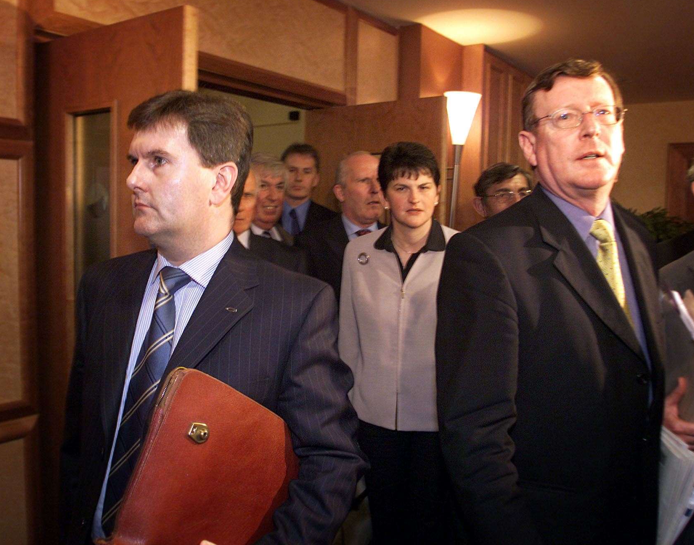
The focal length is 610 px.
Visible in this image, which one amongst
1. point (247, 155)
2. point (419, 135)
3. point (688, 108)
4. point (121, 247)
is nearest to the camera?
point (247, 155)

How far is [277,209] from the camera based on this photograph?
3.20m

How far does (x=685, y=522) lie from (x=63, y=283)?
89.8 inches

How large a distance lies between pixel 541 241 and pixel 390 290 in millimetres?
1209

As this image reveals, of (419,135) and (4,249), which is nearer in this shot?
(4,249)

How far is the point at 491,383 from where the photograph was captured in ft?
3.80

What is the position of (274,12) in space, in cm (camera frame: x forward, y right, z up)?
(373, -45, 160)

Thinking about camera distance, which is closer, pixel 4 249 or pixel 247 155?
pixel 247 155

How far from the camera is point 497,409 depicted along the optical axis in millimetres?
1156

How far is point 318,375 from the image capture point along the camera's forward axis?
1.26 metres

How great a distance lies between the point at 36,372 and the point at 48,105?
43.0 inches

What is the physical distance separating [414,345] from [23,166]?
169 cm

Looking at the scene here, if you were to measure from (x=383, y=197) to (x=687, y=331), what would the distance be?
1.73 metres

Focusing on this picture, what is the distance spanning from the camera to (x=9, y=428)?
2.34 meters

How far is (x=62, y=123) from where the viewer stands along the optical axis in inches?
95.0

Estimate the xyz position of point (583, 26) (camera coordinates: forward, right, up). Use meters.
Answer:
(5.02, 1.96, 2.04)

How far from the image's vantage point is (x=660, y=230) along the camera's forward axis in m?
4.98

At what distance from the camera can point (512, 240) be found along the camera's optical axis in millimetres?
1269

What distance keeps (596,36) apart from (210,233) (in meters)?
5.06

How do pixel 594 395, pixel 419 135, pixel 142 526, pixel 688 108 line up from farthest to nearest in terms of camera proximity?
1. pixel 688 108
2. pixel 419 135
3. pixel 594 395
4. pixel 142 526

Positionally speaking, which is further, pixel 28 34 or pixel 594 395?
pixel 28 34

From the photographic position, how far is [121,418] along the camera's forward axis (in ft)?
4.16

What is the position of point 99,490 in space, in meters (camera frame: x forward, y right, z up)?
(1.23, -0.51, -0.45)
